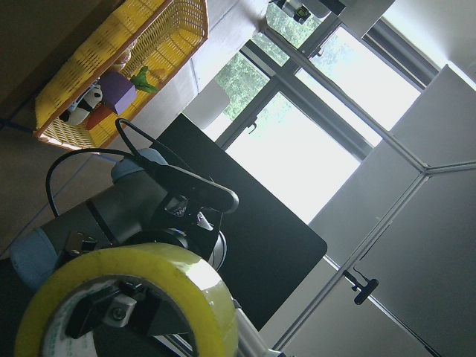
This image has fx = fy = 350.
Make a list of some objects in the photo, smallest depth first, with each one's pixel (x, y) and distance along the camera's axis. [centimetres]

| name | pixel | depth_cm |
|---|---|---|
| panda toy | [80, 109] | 63.2 |
| purple block | [118, 92] | 68.9 |
| yellow woven basket | [167, 33] | 80.4 |

